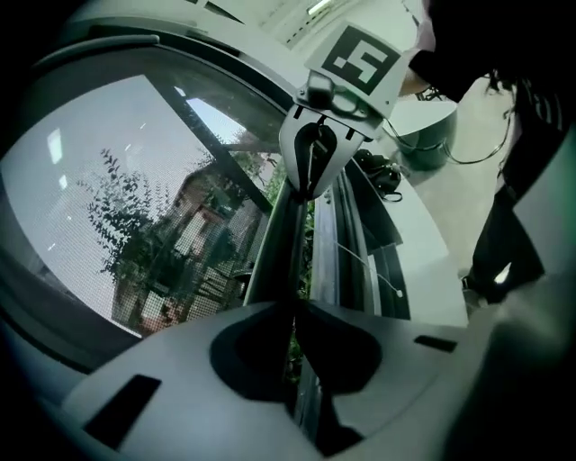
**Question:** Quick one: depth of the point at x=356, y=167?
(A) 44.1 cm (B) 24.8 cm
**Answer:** (A) 44.1 cm

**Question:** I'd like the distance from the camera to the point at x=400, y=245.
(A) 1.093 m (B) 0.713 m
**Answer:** (B) 0.713 m

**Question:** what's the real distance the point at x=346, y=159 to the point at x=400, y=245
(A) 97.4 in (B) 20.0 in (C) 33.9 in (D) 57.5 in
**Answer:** (C) 33.9 in

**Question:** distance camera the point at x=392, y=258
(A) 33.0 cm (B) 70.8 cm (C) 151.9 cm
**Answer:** (B) 70.8 cm

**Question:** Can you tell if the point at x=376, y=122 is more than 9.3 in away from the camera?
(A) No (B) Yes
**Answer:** (A) No

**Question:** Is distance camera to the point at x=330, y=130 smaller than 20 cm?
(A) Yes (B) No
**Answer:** (A) Yes

